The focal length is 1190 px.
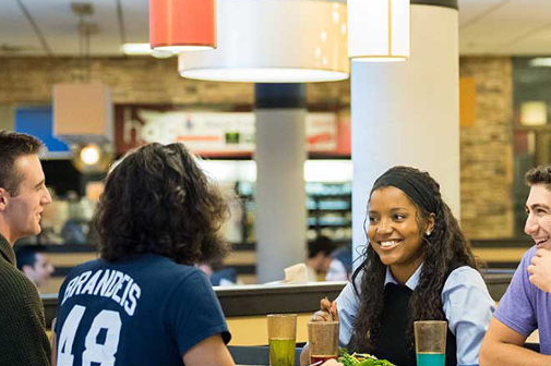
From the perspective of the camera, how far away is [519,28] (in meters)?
11.5

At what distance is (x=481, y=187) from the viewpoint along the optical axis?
14.0 m

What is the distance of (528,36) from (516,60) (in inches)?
73.3

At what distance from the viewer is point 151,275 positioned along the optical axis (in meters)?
2.47

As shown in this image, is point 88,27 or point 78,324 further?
point 88,27

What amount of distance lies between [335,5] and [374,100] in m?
0.49

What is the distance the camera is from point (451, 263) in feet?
11.4

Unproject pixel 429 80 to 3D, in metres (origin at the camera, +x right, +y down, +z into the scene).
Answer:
(0.70, -0.47, 5.42)

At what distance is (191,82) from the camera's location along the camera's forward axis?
543 inches

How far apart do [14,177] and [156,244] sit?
0.83 meters

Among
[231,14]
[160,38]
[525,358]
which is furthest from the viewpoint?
[231,14]

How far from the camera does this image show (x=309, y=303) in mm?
5453

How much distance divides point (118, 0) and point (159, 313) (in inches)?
297

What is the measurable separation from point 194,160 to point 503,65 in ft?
38.2

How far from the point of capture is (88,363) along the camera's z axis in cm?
249

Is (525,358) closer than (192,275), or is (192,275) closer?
(192,275)

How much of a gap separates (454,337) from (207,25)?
1.23m

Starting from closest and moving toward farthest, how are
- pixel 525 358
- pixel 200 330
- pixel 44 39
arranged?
pixel 200 330 → pixel 525 358 → pixel 44 39

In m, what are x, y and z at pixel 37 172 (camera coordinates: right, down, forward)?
(-0.66, -0.03, 3.29)

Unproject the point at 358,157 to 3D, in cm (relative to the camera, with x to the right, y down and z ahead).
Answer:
(38, -12, 551)

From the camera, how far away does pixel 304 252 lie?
10.6 meters

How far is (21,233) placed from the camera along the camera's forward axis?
3241 mm

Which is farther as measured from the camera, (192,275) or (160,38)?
(160,38)
